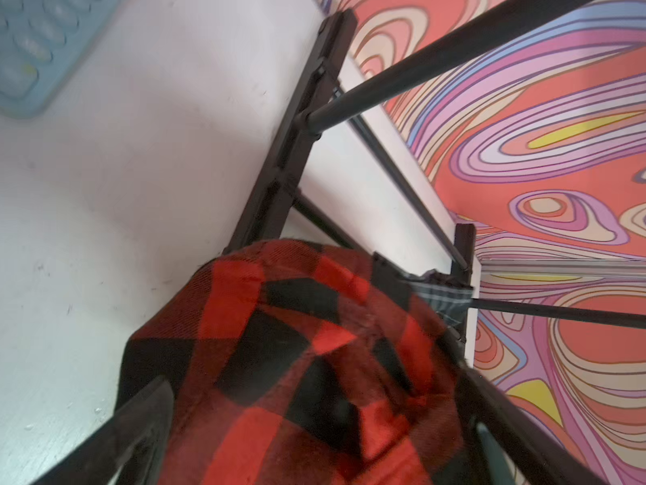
Question: Moving forward 200 mm along where it's aimed, does the hand stay short of the blue calculator?
Answer: Nope.

Question: How far do I need to slide sideways to line up with the blue calculator? A rough figure will do.
Answer: 177 mm to the left.

